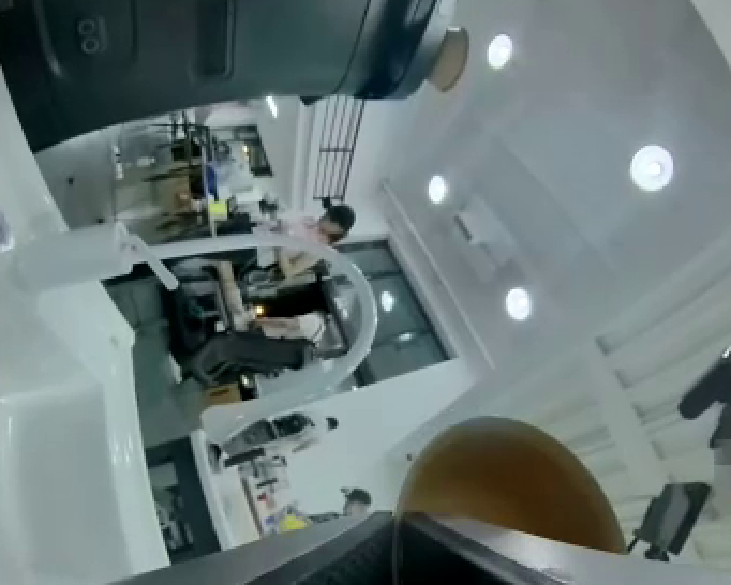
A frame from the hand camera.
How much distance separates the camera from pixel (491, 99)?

Somewhere near 409.5 cm.

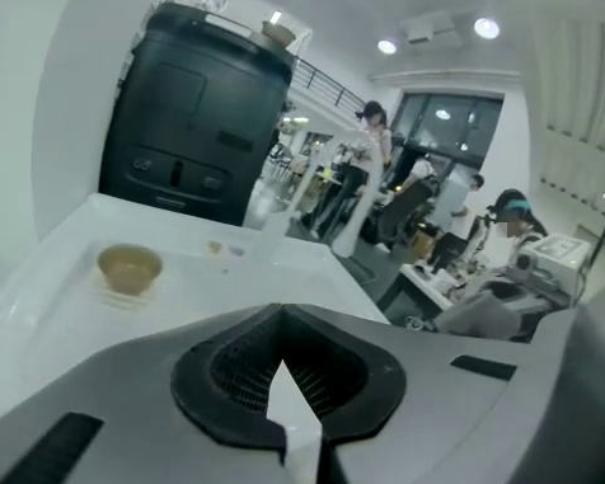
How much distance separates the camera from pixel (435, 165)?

Somewhere near 410.9 cm.

